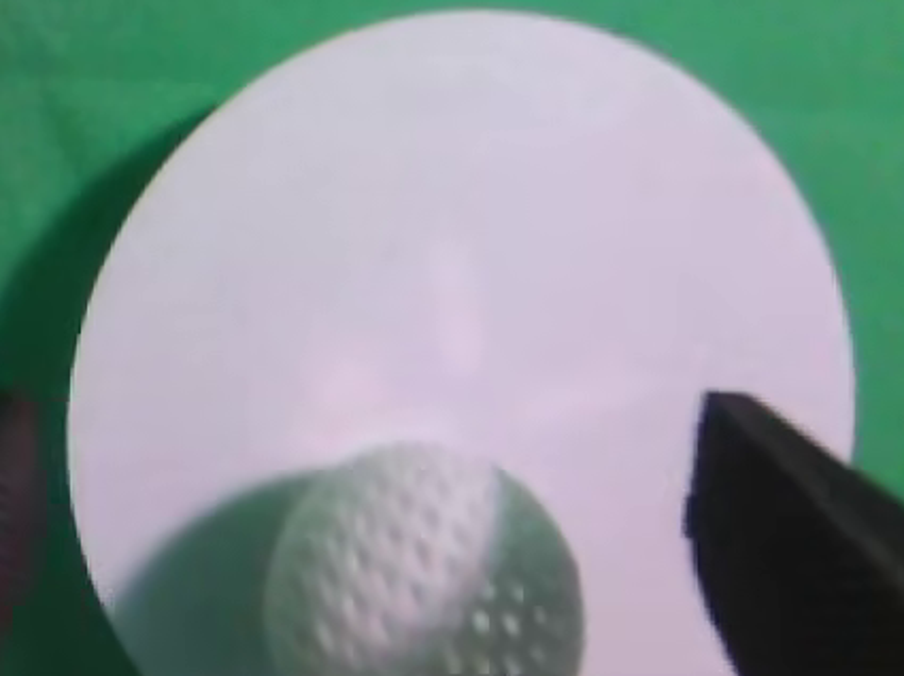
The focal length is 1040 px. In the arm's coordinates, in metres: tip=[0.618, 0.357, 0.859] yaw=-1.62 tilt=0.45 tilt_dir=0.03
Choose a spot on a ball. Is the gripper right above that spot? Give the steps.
Ball: pixel (424, 598)
Spot straight below the gripper: (379, 418)
Offset right in the image ≈ 0.006 m
Offset up in the image ≈ -0.015 m
Image right, in the arm's axes = (cos(yaw), sin(yaw)) = (cos(-1.62), sin(-1.62)) = (-0.049, -0.999)
Image up, in the arm's axes = (-sin(yaw), cos(yaw)) = (0.999, -0.049)
Move = offset right × image right + offset up × image up = 0.006 × (-0.049, -0.999) + (-0.015) × (0.999, -0.049) = (-0.015, -0.005) m
Goal = tip + move = (0.618, 0.357) + (-0.015, -0.005) = (0.603, 0.352) m
Distance to move = √((-0.015)² + (-0.005)²) = 0.016 m
Lined up (within 0.02 m)? 0.016 < 0.02, so yes
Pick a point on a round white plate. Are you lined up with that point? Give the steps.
Round white plate: pixel (481, 256)
Spot straight below the gripper: (379, 418)
Offset right in the image ≈ 0.016 m
Offset up in the image ≈ 0.026 m
Image right, in the arm's axes = (cos(yaw), sin(yaw)) = (cos(-1.62), sin(-1.62)) = (-0.049, -0.999)
Image up, in the arm's axes = (-sin(yaw), cos(yaw)) = (0.999, -0.049)
Move = offset right × image right + offset up × image up = 0.016 × (-0.049, -0.999) + 0.026 × (0.999, -0.049) = (0.025, -0.017) m
Goal = tip + move = (0.618, 0.357) + (0.025, -0.017) = (0.643, 0.340) m
Distance to move = √(0.025² + (-0.017)²) = 0.030 m
Lined up (within 0.02 m)? 0.030 ≥ 0.02, so no
